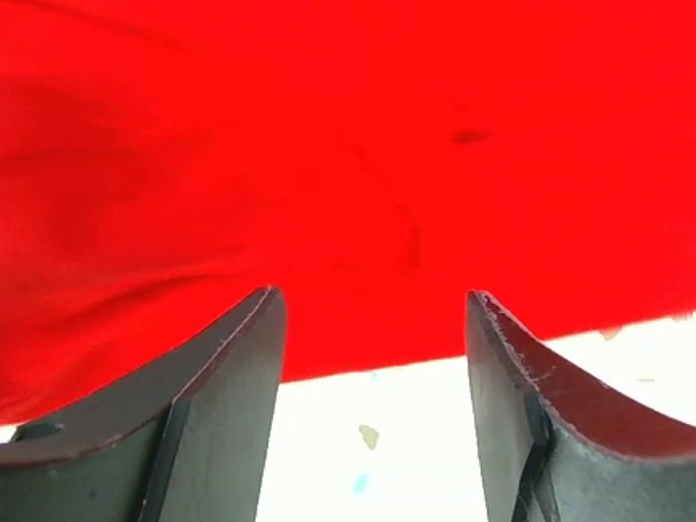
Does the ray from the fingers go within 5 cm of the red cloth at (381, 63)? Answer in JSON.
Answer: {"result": true}
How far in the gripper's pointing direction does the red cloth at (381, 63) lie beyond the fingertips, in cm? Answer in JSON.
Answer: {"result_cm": 12.1}
